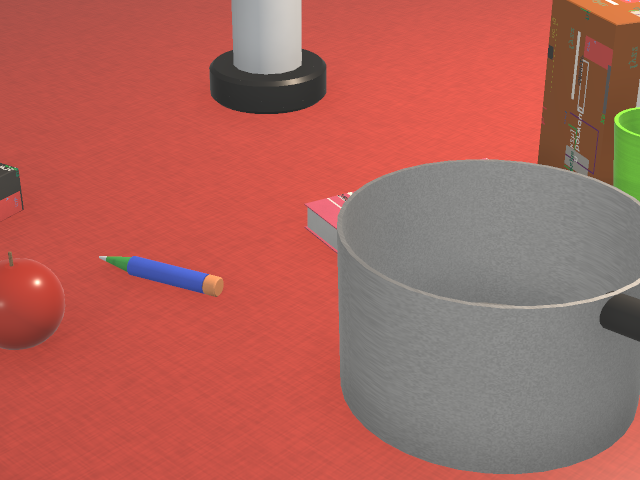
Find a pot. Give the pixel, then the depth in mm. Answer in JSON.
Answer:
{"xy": [487, 355], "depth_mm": 654}

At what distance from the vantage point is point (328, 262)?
922mm

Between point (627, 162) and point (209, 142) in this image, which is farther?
point (209, 142)

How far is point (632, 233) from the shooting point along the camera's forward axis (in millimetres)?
762

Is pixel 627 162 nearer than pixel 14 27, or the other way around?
pixel 627 162

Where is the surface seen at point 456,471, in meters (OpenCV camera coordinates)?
(0.080, 0.136, 0.696)

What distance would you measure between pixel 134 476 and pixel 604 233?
345 mm

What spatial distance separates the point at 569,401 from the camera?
2.214 feet

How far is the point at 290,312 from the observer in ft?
2.808

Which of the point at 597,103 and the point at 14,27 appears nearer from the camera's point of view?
the point at 597,103

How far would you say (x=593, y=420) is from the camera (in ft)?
2.269

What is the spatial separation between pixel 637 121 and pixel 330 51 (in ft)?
1.691

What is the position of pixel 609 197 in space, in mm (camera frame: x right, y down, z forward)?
(191, -28, 777)

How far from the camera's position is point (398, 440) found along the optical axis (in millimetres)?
711

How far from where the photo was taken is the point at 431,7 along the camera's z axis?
1529 millimetres

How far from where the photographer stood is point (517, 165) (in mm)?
809

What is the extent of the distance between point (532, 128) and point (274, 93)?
25.9cm

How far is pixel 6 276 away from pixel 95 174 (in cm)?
29.6
